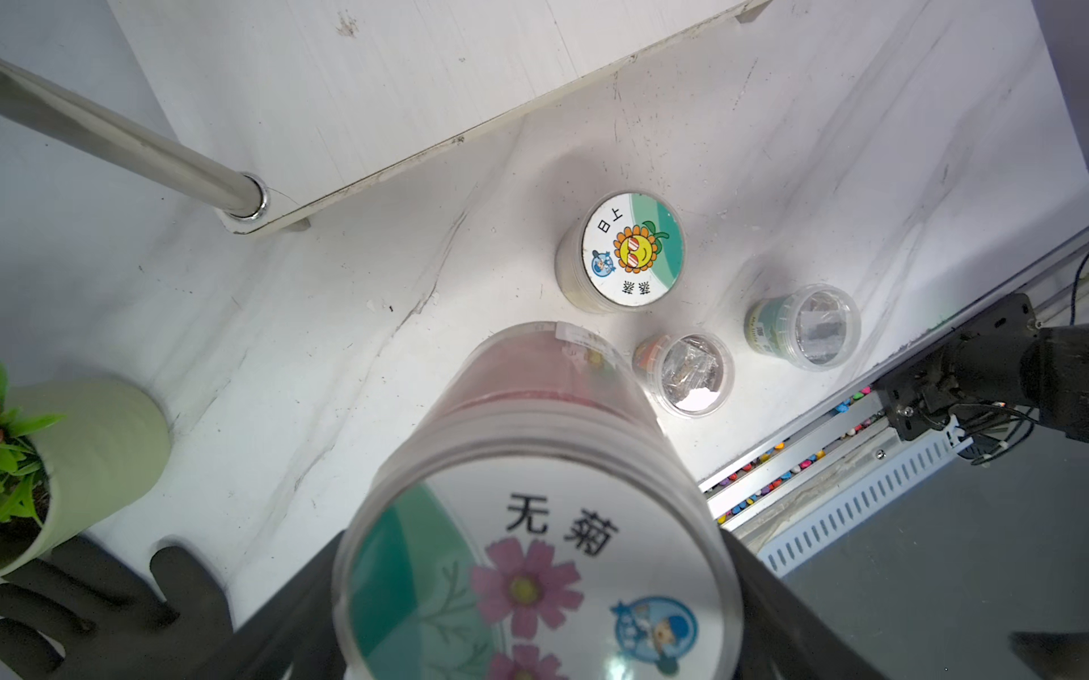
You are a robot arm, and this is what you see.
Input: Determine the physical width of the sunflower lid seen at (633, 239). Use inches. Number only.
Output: 3.0
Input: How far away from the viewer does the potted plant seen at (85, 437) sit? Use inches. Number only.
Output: 9.6
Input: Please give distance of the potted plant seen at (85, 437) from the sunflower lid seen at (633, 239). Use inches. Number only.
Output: 14.9
